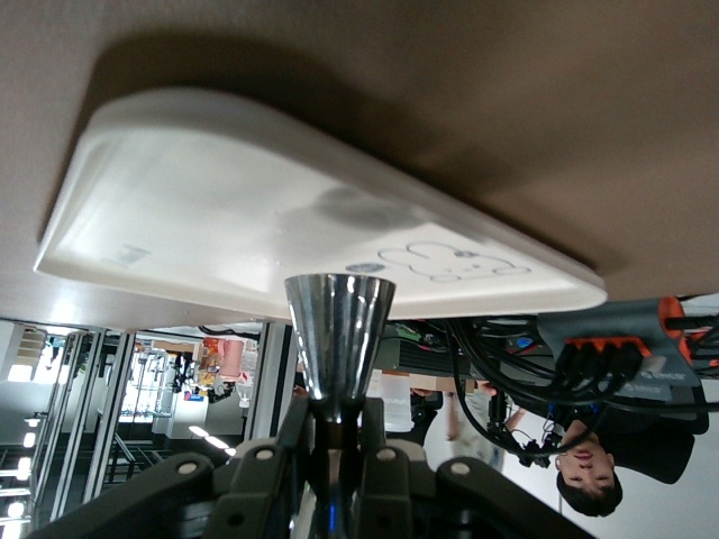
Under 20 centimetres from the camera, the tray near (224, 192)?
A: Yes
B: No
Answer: A
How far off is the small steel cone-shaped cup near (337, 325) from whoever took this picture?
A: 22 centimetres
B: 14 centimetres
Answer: B
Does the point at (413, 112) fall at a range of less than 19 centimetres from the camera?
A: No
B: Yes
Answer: B
